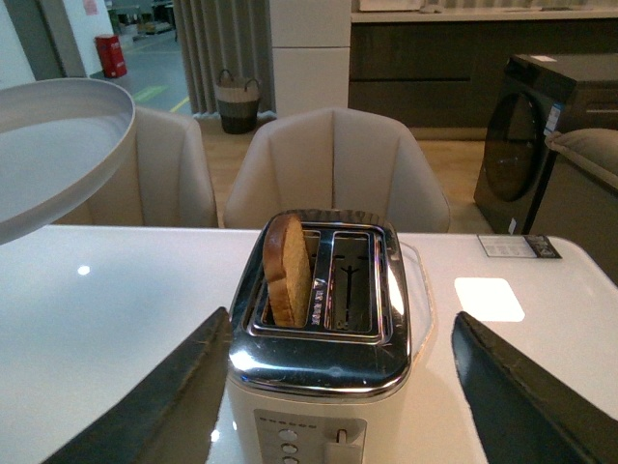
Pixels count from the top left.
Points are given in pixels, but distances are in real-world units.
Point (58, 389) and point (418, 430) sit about 44.4 centimetres from each other.
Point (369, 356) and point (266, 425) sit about 9.6 centimetres from each other.
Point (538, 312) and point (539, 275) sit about 10.0 centimetres from each other.
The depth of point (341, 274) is 45.2 centimetres.
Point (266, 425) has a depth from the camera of 29.2 centimetres.
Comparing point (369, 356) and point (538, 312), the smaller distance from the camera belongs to point (369, 356).
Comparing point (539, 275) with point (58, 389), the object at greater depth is point (539, 275).
